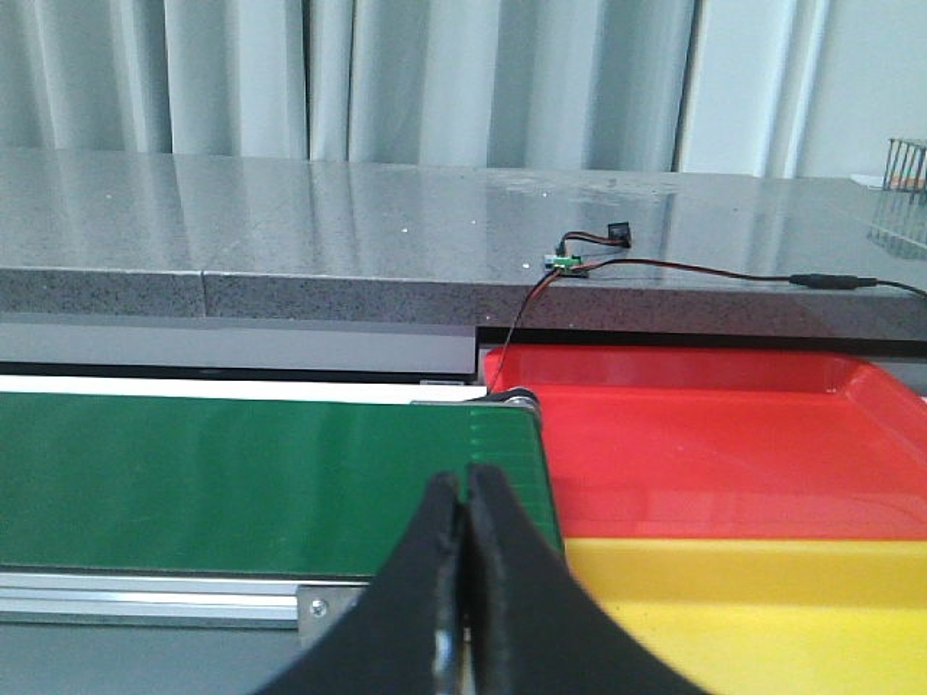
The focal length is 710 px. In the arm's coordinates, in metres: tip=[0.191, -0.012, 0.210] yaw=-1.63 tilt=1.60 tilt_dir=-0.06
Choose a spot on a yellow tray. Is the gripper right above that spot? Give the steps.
Yellow tray: pixel (751, 616)
Going straight down, the gripper lands: below the picture
Gap right in the picture ≈ 0.144 m
Gap up in the picture ≈ 0.199 m
Picture right, in the arm's axes = (cos(yaw), sin(yaw)) = (cos(-1.63), sin(-1.63)) = (-0.059, -0.998)
Picture up, in the arm's axes = (-sin(yaw), cos(yaw)) = (0.998, -0.059)
Move = gap right × picture right + gap up × picture up = 0.144 × (-0.059, -0.998) + 0.199 × (0.998, -0.059) = (0.190, -0.155) m
Goal = tip + move = (0.191, -0.012) + (0.190, -0.155) = (0.381, -0.167) m
Length of the move = √(0.190² + (-0.155)²) = 0.245 m
Lined up (within 0.02 m)? 0.245 ≥ 0.02, so no
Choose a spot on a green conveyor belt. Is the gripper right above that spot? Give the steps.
Green conveyor belt: pixel (118, 481)
Going straight down, the gripper lands: below the picture
Gap right in the picture ≈ -0.167 m
Gap up in the picture ≈ 0.202 m
Picture right, in the arm's axes = (cos(yaw), sin(yaw)) = (cos(-1.63), sin(-1.63)) = (-0.059, -0.998)
Picture up, in the arm's axes = (-sin(yaw), cos(yaw)) = (0.998, -0.059)
Move = gap right × picture right + gap up × picture up = -0.167 × (-0.059, -0.998) + 0.202 × (0.998, -0.059) = (0.211, 0.155) m
Goal = tip + move = (0.191, -0.012) + (0.211, 0.155) = (0.402, 0.143) m
Length of the move = √(0.211² + 0.155²) = 0.262 m
Lined up (within 0.02 m)? 0.262 ≥ 0.02, so no
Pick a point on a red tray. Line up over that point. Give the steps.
Red tray: pixel (671, 442)
Going straight down, the gripper lands: below the picture
Gap right in the picture ≈ 0.151 m
Gap up in the picture ≈ 0.373 m
Picture right, in the arm's axes = (cos(yaw), sin(yaw)) = (cos(-1.63), sin(-1.63)) = (-0.059, -0.998)
Picture up, in the arm's axes = (-sin(yaw), cos(yaw)) = (0.998, -0.059)
Move = gap right × picture right + gap up × picture up = 0.151 × (-0.059, -0.998) + 0.373 × (0.998, -0.059) = (0.363, -0.173) m
Goal = tip + move = (0.191, -0.012) + (0.363, -0.173) = (0.554, -0.185) m
Length of the move = √(0.363² + (-0.173)²) = 0.402 m
Lined up before moving (within 0.02 m)? 0.402 ≥ 0.02, so no
